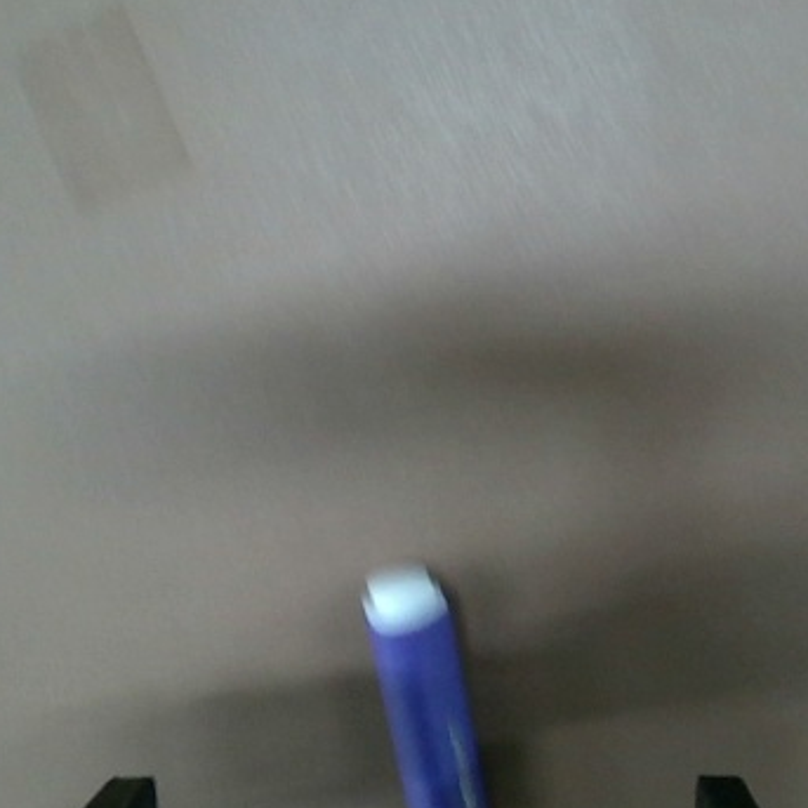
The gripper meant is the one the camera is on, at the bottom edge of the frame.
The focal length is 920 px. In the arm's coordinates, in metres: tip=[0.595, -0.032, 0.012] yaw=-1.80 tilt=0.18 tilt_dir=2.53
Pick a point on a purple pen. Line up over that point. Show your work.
Purple pen: at (444, 785)
Going straight down, the gripper lands at: (436, 758)
Gap right in the image ≈ 0.001 m
Gap up in the image ≈ -0.006 m
Image right, in the arm's axes = (cos(yaw), sin(yaw)) = (cos(-1.80), sin(-1.80)) = (-0.227, -0.974)
Image up, in the arm's axes = (-sin(yaw), cos(yaw)) = (0.974, -0.227)
Move = gap right × image right + gap up × image up = 0.001 × (-0.227, -0.974) + (-0.006) × (0.974, -0.227) = (-0.006, 0.000) m
New position = tip + move = (0.595, -0.032) + (-0.006, 0.000) = (0.589, -0.032) m
Length of the move = √((-0.006)² + 0.000²) = 0.006 m
Lined up before moving (within 0.02 m)? 0.006 < 0.02, so yes
